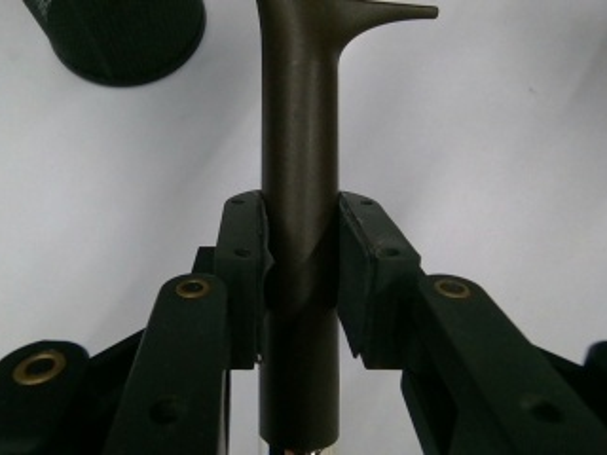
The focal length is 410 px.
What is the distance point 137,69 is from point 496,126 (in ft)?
0.609

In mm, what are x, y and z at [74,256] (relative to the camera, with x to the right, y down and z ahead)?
(-104, 13, 179)

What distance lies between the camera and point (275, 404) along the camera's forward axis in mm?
86

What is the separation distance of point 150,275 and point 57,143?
0.083m

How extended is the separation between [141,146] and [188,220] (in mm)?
46

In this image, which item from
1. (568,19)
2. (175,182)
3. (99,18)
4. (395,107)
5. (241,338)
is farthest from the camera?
(568,19)

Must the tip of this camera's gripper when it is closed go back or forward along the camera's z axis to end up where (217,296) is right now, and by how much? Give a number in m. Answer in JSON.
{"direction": "back", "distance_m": 0.045}

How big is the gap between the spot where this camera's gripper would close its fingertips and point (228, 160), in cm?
10.2

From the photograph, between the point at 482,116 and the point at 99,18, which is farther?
the point at 482,116

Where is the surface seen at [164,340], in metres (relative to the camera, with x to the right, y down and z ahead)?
(-0.020, 0.016, 0.058)

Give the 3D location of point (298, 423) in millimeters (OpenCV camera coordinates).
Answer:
(-1, 39, 83)

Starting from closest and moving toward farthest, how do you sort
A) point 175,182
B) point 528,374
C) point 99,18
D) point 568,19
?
point 528,374
point 99,18
point 175,182
point 568,19

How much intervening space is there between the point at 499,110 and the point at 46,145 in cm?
23.3

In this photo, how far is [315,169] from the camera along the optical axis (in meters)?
0.085

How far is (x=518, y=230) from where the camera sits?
0.208 metres

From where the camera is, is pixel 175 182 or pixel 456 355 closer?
pixel 456 355

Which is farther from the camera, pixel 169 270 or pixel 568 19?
pixel 568 19

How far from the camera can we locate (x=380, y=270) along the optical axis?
2.96 inches

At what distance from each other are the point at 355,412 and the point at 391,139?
0.131 metres

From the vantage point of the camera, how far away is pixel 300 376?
0.085 m

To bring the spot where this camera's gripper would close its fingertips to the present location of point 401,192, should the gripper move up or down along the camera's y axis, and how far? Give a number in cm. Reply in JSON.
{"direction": "up", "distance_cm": 1.9}

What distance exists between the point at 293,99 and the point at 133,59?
0.143 m

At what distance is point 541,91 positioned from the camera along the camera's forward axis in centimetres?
23.2

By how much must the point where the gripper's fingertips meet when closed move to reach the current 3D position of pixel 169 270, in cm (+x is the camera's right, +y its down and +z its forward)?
(-6.2, 1.7, 7.1)

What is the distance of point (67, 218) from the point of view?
18.4cm

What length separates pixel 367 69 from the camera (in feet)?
0.733

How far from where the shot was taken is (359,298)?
0.263 ft
